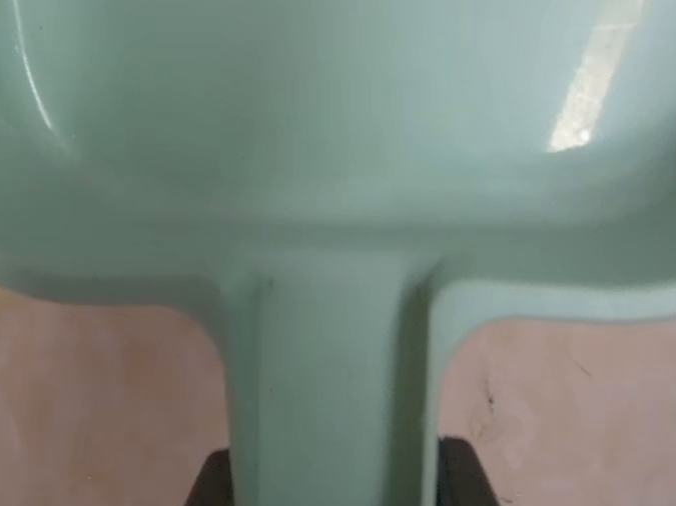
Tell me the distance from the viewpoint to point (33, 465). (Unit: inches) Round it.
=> 16
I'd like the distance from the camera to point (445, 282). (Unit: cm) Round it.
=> 8
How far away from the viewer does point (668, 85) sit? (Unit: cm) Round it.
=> 10
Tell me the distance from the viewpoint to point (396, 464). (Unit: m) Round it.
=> 0.08
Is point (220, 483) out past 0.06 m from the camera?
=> Yes
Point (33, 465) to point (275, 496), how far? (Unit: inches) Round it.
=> 14
